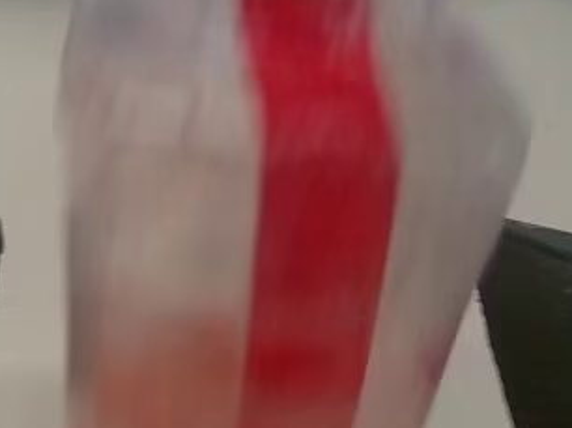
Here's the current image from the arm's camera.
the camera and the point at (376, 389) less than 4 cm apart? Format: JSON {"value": false}
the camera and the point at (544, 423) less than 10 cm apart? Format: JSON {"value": true}
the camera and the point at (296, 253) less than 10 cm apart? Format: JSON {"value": true}
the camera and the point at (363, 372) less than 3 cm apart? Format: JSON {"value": false}
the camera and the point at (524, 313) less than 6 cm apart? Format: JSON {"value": false}
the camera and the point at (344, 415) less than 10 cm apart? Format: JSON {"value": true}
